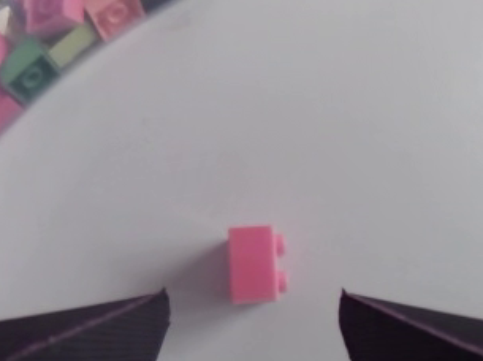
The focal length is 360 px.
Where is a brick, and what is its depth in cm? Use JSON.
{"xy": [255, 266], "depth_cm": 14.5}
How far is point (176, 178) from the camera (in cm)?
18.5
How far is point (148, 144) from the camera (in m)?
0.189
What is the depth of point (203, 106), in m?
0.194
